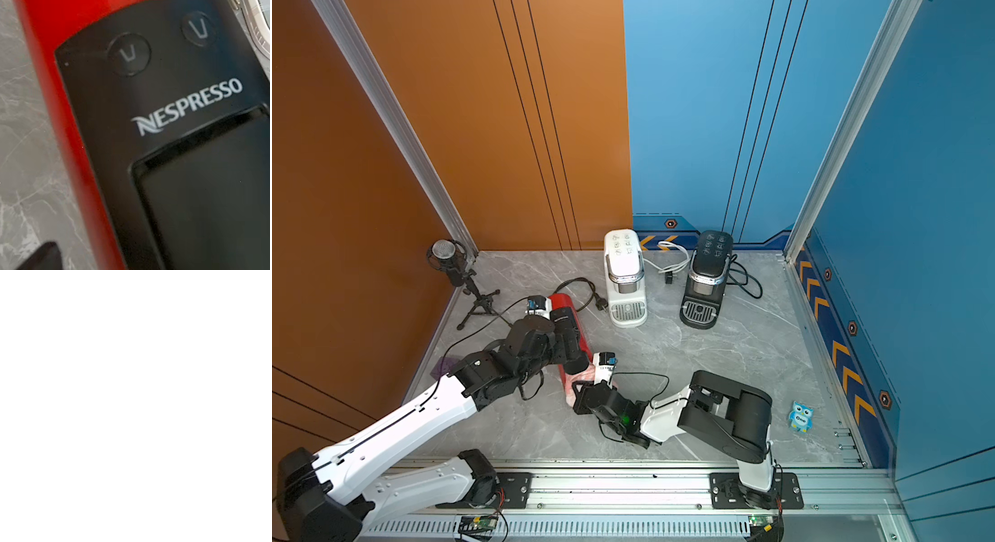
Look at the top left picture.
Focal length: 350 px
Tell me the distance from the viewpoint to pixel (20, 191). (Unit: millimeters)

295

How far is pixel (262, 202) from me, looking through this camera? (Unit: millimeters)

91

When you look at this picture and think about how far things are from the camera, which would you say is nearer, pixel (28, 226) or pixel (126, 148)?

pixel (126, 148)

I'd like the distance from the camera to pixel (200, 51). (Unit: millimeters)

103

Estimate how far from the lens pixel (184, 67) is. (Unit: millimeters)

102

